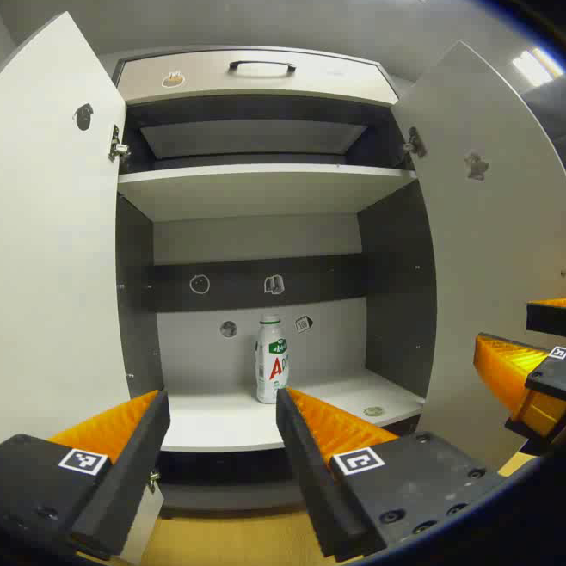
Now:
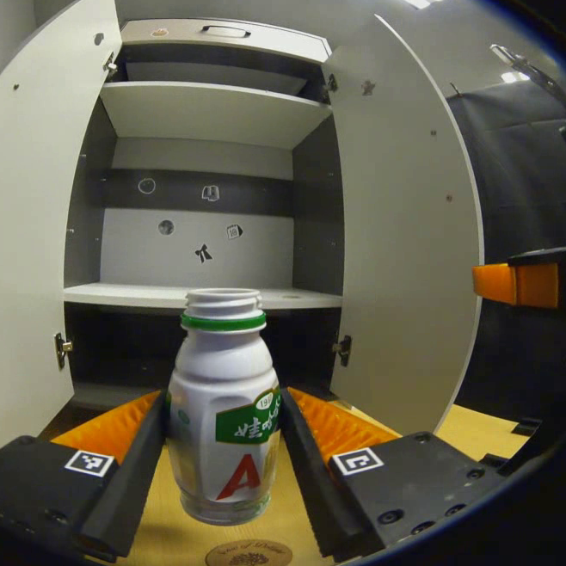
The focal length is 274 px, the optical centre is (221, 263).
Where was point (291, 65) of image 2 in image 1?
[350, 110]
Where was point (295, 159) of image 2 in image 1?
[362, 225]
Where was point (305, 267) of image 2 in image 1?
[383, 351]
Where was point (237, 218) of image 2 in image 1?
[306, 308]
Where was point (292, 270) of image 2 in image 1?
[365, 352]
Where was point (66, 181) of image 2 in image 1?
[109, 348]
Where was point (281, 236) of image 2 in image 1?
[355, 319]
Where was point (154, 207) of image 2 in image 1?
[212, 308]
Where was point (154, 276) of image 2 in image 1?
[222, 380]
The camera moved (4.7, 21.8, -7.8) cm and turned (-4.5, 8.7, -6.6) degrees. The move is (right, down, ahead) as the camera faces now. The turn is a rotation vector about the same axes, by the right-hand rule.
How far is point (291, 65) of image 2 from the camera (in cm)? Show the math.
Same point in image 1: (350, 110)
Lens distortion: too large to triangulate
Depth by eye ~ 48.5 cm
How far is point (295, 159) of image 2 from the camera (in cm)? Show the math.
Same point in image 1: (362, 225)
Lens distortion: too large to triangulate
Depth by eye ~ 69.9 cm
